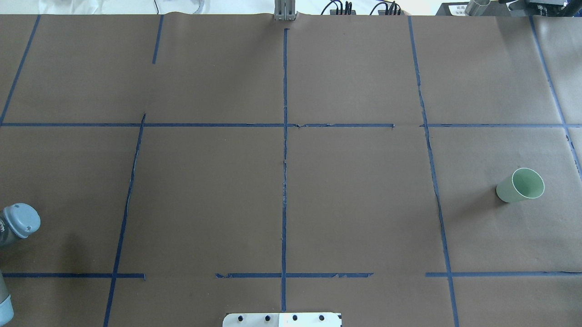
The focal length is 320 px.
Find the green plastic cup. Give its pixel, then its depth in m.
(505, 191), 0.790 m
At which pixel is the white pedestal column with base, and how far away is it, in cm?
(258, 319), 71.0 cm
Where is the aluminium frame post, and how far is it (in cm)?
(284, 10), 99.0 cm
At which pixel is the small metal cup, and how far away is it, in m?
(473, 8), 1.078 m
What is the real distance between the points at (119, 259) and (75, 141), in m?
0.36
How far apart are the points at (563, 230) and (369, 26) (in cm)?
78.1
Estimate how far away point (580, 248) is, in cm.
78.8
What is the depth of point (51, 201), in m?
0.81
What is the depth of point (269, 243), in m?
0.78
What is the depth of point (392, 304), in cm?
73.6
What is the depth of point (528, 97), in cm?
93.4
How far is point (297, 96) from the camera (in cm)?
93.2
